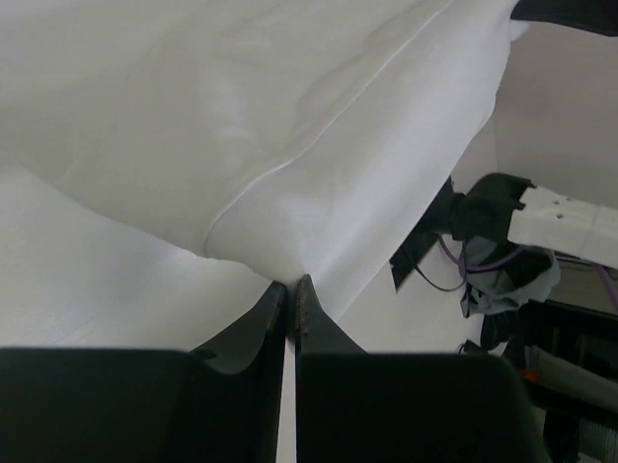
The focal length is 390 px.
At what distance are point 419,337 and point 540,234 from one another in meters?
0.27

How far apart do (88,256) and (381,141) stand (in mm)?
229

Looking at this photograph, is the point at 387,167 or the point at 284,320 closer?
the point at 284,320

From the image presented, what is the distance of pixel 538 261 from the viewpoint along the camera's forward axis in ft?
2.11

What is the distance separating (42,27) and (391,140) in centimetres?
23.7

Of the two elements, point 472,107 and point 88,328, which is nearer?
point 472,107

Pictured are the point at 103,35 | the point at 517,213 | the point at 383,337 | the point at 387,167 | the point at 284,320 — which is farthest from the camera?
the point at 383,337

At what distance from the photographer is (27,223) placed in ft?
0.84

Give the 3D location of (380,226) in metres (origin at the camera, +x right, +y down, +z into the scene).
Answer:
(0.035, -0.002, 0.190)

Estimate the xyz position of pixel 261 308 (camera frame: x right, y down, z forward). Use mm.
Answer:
(-13, 21, 106)

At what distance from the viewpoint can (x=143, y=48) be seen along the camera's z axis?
292 millimetres

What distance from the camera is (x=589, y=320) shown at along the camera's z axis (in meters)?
3.35

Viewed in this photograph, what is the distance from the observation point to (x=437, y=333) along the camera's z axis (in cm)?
69.5

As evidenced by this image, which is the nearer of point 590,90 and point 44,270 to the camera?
point 44,270

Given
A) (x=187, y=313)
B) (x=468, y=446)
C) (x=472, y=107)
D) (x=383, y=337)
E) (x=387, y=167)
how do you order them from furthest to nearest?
(x=383, y=337)
(x=187, y=313)
(x=472, y=107)
(x=387, y=167)
(x=468, y=446)

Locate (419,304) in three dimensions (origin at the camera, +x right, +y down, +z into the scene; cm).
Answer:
(18.0, 11.9, 63.2)

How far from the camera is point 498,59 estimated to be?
10.10 inches

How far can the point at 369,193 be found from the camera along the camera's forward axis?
18.1 cm

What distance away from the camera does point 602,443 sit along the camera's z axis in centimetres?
341.6

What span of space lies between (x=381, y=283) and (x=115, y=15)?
0.43m

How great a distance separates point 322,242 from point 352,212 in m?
0.02

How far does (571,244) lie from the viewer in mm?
444

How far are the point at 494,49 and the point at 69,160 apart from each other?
0.30m
